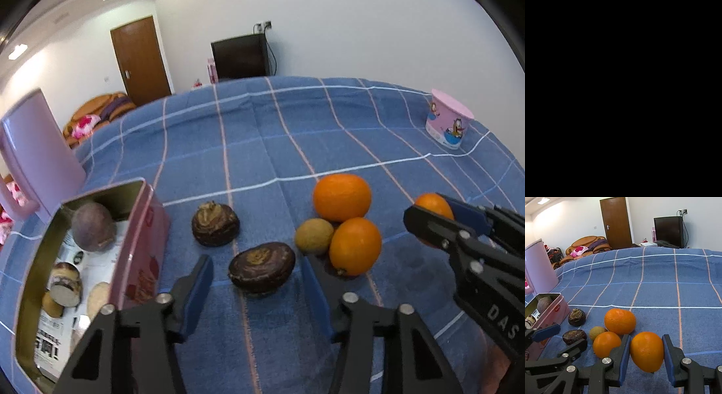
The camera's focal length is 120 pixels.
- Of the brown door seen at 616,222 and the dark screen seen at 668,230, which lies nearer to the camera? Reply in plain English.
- Closer: the dark screen
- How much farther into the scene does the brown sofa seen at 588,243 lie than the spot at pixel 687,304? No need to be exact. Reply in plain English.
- Estimated 127 in.
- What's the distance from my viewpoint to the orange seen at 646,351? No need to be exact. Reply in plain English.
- Depth: 4 in.
